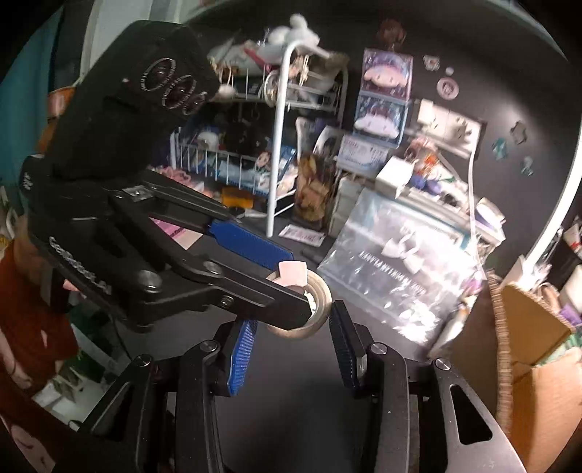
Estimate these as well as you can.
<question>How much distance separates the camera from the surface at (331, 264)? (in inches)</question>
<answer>About 13.8 in from the camera.</answer>
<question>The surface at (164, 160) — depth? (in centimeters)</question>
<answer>Roughly 53.2 cm.</answer>
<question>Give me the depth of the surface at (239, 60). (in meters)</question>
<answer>0.288 m or so.</answer>
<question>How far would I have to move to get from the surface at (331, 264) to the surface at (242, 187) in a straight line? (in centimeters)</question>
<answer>roughly 23.5 cm</answer>
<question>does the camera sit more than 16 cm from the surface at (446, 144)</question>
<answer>yes</answer>
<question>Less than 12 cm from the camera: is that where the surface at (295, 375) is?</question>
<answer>no</answer>
